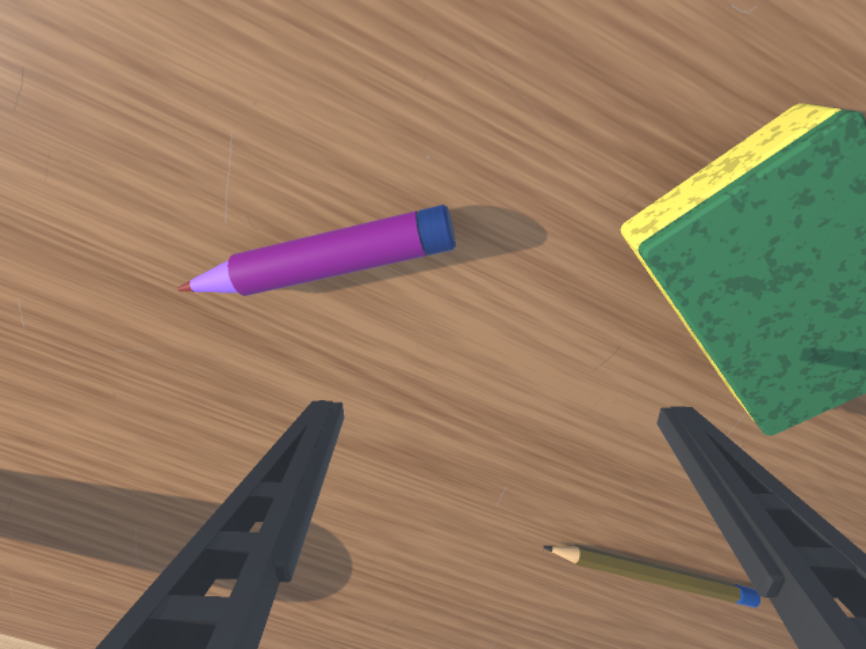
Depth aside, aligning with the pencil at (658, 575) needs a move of 3.9 inches to the right and 6.4 inches down.
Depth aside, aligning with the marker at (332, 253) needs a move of 1.9 inches to the left and 0.4 inches up.
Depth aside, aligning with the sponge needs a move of 3.3 inches to the right and 0.5 inches up.
